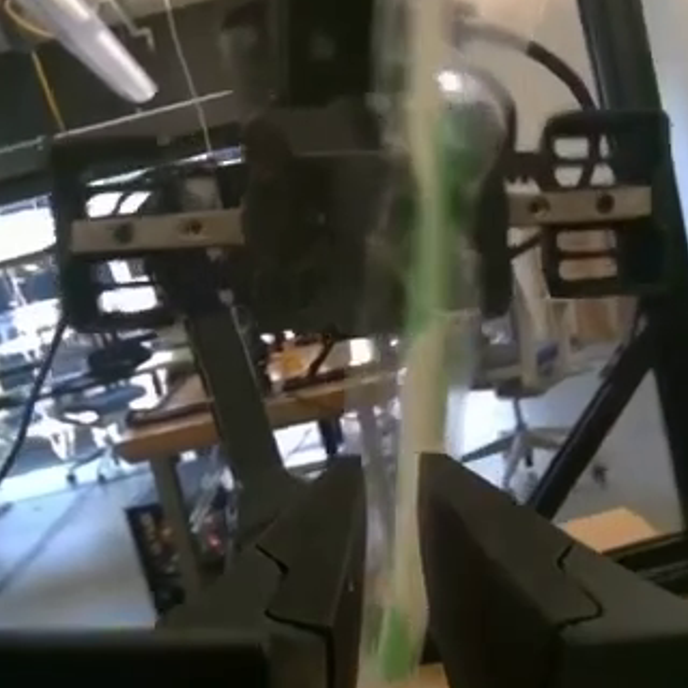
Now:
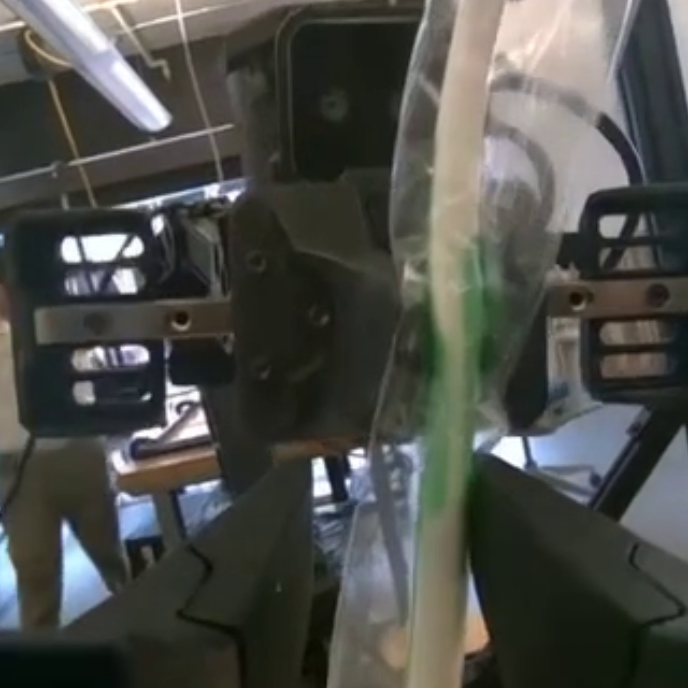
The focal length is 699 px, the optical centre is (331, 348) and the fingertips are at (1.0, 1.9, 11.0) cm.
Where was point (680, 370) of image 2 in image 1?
[624, 270]
